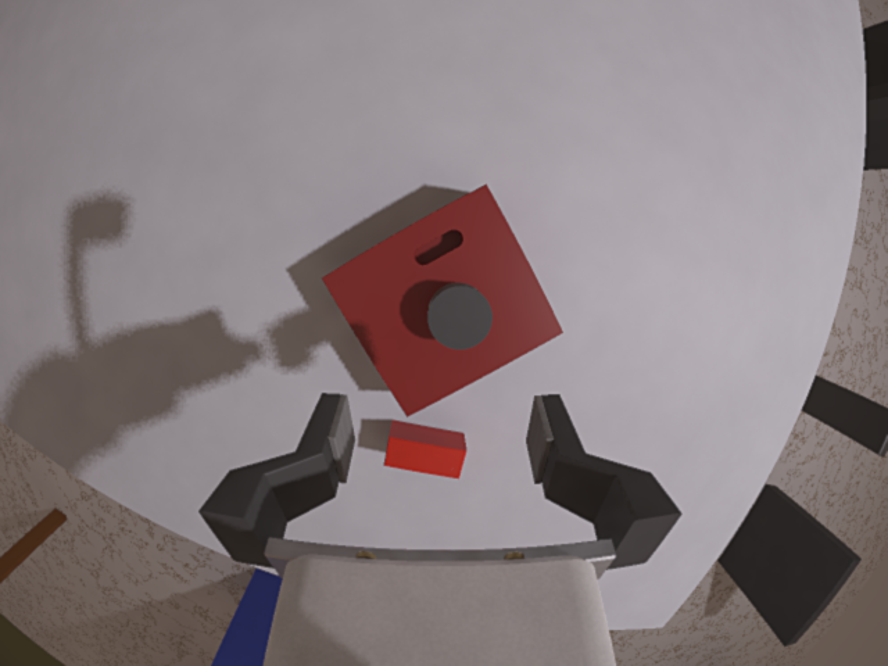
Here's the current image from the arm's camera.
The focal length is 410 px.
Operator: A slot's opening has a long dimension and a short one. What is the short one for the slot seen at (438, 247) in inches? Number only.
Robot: 0.4
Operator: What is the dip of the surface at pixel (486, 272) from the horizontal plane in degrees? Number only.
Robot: 0
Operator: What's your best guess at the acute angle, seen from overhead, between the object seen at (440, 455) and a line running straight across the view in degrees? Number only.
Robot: 12
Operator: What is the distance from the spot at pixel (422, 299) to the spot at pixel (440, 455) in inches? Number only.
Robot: 4.2
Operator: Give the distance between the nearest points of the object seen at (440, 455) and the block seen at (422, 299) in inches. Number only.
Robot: 0.9
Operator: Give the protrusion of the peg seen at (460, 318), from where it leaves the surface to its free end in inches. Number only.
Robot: 0.7
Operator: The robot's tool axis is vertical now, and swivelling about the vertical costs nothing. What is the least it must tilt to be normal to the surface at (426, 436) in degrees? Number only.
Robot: 89
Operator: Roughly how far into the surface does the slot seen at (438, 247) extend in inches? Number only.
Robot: 0.6
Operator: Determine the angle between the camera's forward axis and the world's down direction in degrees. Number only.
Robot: 13
